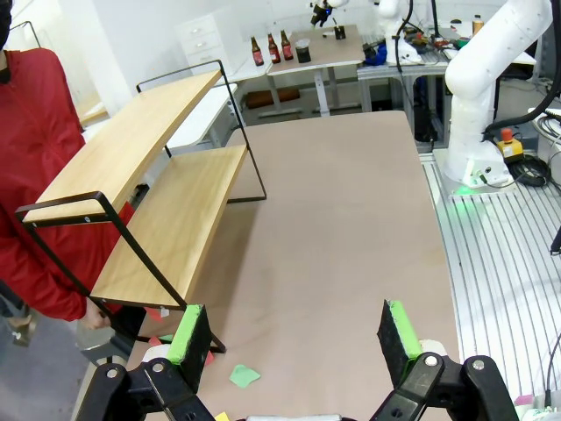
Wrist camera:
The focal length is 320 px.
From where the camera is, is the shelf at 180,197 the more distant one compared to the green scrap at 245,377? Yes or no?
yes
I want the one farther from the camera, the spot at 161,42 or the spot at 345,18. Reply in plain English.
The spot at 345,18 is the farther one.
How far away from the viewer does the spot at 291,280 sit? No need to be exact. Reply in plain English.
0.60 m.
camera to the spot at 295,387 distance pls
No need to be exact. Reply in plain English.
About 0.45 m.
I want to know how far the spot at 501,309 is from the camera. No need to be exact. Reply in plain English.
0.57 m from the camera.
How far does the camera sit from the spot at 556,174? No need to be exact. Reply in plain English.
Its depth is about 0.76 m.
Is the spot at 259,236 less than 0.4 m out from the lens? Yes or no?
no
